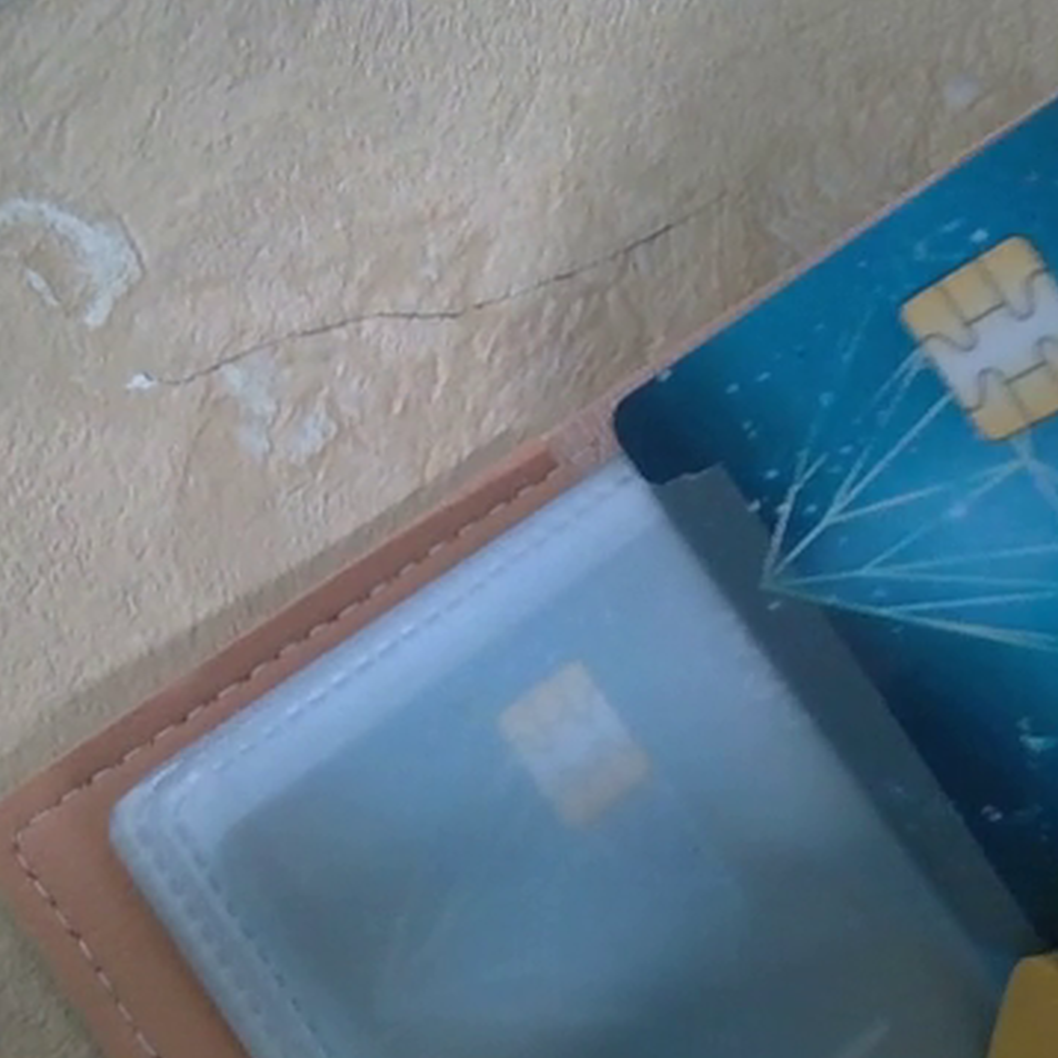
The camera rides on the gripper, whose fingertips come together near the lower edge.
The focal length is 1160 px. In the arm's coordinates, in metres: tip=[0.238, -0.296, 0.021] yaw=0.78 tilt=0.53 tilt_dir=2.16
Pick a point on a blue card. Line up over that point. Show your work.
Blue card: at (1009, 551)
Where the gripper would land: (411, 1009)
Gap right in the image ≈ 0.041 m
Gap up in the image ≈ 0.037 m
Image right, in the arm's axes = (cos(yaw), sin(yaw)) = (cos(0.78), sin(0.78)) = (0.711, 0.703)
Image up, in the arm's axes = (-sin(yaw), cos(yaw)) = (-0.703, 0.711)
Move = gap right × image right + gap up × image up = 0.041 × (0.711, 0.703) + 0.037 × (-0.703, 0.711) = (0.003, 0.055) m
Goal = tip + move = (0.238, -0.296) + (0.003, 0.055) = (0.241, -0.241) m
Length of the move = √(0.003² + 0.055²) = 0.055 m
Lined up before moving (within 0.02 m)? 0.055 ≥ 0.02, so no
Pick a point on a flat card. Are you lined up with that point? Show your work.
Flat card: at (654, 964)
Where the gripper would land: (411, 1009)
Gap right in the image ≈ 0.020 m
Gap up in the image ≈ 0.004 m
Image right, in the arm's axes = (cos(yaw), sin(yaw)) = (cos(0.78), sin(0.78)) = (0.711, 0.703)
Image up, in the arm's axes = (-sin(yaw), cos(yaw)) = (-0.703, 0.711)
Move = gap right × image right + gap up × image up = 0.020 × (0.711, 0.703) + 0.004 × (-0.703, 0.711) = (0.011, 0.017) m
Goal = tip + move = (0.238, -0.296) + (0.011, 0.017) = (0.249, -0.279) m
Length of the move = √(0.011² + 0.017²) = 0.02025 m
Lined up (within 0.02 m)? 0.02025 ≥ 0.02, so no
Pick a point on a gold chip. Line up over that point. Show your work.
Gold chip: at (1006, 341)
Where the gripper would land: (411, 1009)
Gap right in the image ≈ 0.038 m
Gap up in the image ≈ 0.051 m
Image right, in the arm's axes = (cos(yaw), sin(yaw)) = (cos(0.78), sin(0.78)) = (0.711, 0.703)
Image up, in the arm's axes = (-sin(yaw), cos(yaw)) = (-0.703, 0.711)
Move = gap right × image right + gap up × image up = 0.038 × (0.711, 0.703) + 0.051 × (-0.703, 0.711) = (-0.009, 0.063) m
Goal = tip + move = (0.238, -0.296) + (-0.009, 0.063) = (0.229, -0.233) m
Length of the move = √((-0.009)² + 0.063²) = 0.064 m
Lined up before moving (within 0.02 m)? 0.064 ≥ 0.02, so no
